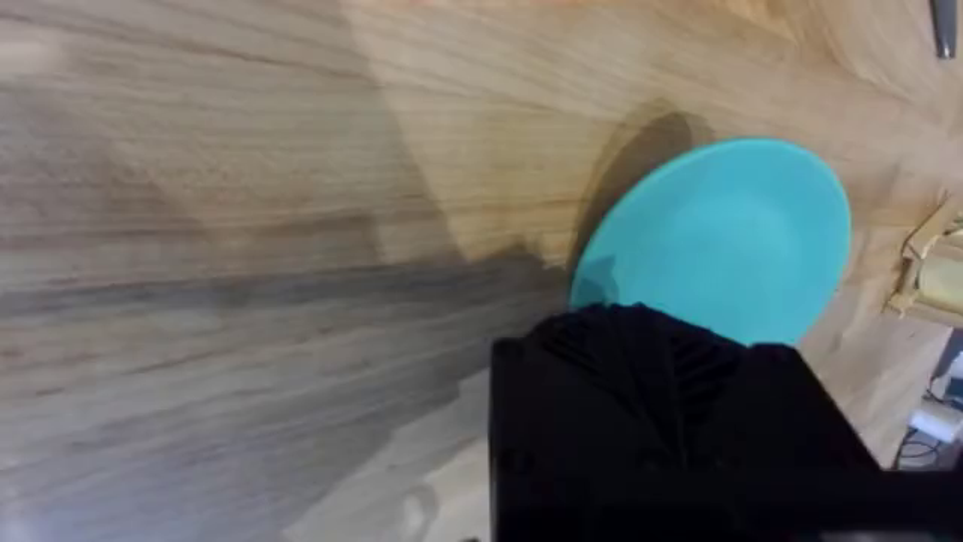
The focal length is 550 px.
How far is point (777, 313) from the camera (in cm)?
19.3
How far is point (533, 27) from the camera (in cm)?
15.0
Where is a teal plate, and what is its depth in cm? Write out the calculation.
Position in the image: (716, 247)
Edge pixels: (611, 210), (846, 260)
Span in the image = √((846 - 611)² + (260 - 210)²) = 240 px
Physical span ≈ 8.2 cm
Distance from the camera = focal length · physical span / span in the image = 550 · 8.2 / 240 = 18.8 cm
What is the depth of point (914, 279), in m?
0.532
